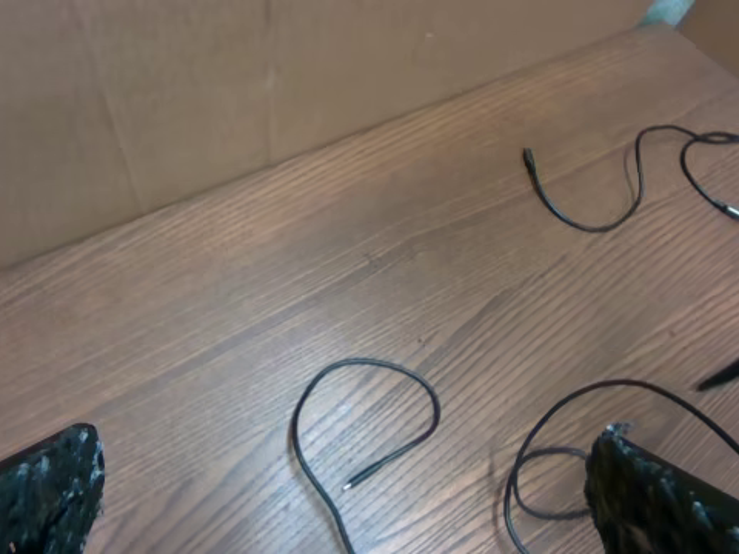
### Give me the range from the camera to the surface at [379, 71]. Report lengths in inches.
about 21.5 inches

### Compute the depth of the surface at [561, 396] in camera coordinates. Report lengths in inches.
about 19.4 inches

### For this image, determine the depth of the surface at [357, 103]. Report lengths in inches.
about 22.4 inches

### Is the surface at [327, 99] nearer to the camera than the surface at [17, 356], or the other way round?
the surface at [17, 356]

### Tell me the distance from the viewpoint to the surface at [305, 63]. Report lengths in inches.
about 18.7 inches

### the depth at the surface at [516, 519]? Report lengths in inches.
about 17.0 inches

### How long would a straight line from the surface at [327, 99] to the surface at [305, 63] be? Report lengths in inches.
about 2.4 inches

